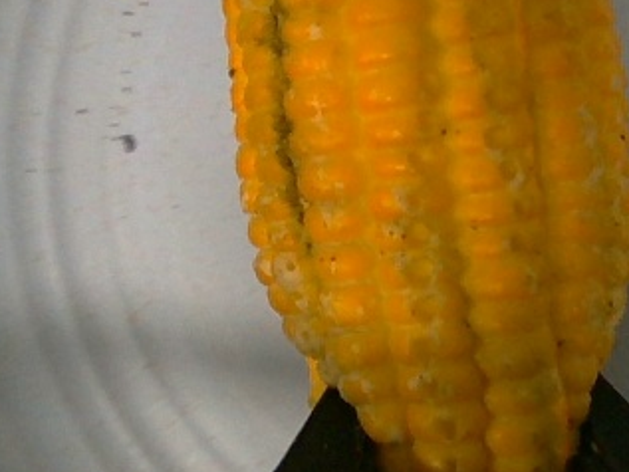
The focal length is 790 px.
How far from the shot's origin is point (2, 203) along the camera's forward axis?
0.14 m

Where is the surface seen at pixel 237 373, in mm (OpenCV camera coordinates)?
(-13, 24, 140)

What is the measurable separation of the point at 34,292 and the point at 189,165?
0.04 metres

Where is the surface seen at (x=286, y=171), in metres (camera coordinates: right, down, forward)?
(-0.003, -0.007, 0.083)

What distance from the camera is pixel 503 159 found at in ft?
0.24

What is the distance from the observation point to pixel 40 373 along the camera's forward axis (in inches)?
5.54

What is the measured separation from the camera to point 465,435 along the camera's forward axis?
0.08 meters

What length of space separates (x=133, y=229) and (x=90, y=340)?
0.069 feet

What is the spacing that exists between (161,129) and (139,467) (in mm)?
59

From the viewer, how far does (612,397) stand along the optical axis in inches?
3.33

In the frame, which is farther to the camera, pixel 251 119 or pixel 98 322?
pixel 98 322

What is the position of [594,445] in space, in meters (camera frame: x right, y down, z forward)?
(0.028, 0.021, 0.077)

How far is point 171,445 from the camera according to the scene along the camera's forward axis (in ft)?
0.47

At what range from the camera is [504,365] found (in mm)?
75

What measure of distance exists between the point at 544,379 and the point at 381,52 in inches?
1.39

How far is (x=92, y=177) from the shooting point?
14.2 centimetres

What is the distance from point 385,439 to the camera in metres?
0.08

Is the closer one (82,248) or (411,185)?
(411,185)

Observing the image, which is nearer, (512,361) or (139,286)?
(512,361)

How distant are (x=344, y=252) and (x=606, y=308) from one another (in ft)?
0.09
